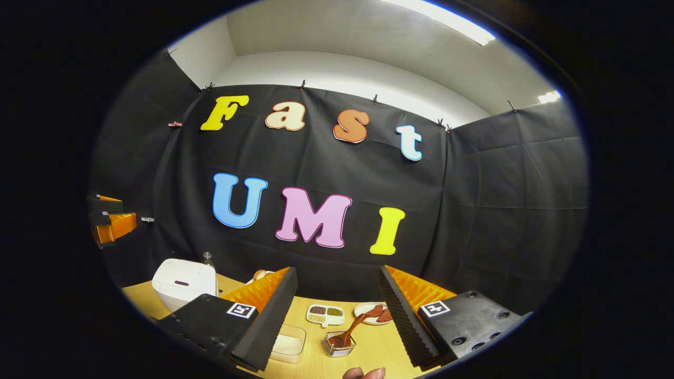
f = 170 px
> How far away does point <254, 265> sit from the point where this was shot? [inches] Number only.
30.6
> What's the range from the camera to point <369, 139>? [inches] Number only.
37.8
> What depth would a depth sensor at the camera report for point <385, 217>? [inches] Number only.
35.0
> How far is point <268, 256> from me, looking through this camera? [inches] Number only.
31.2
